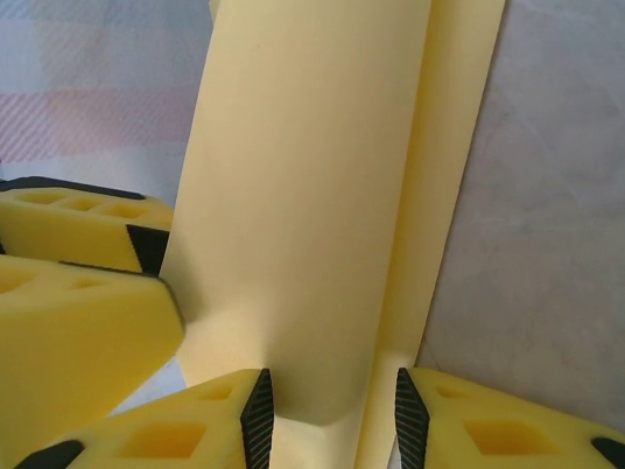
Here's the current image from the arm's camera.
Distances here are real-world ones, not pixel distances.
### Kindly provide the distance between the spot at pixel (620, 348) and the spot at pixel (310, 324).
53 millimeters

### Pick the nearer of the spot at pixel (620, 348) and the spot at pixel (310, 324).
The spot at pixel (620, 348)

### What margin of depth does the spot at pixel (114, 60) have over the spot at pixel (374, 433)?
83 millimeters

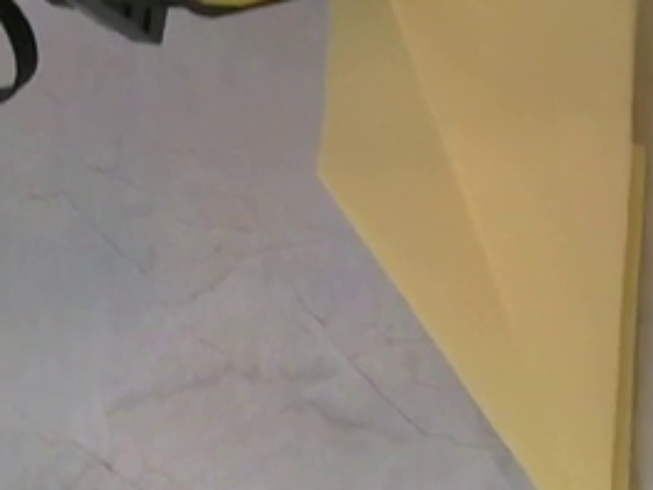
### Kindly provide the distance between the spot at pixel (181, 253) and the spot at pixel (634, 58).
161 millimeters

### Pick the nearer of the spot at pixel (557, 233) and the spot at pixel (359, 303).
The spot at pixel (557, 233)

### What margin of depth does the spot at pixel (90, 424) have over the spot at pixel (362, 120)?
76 millimeters

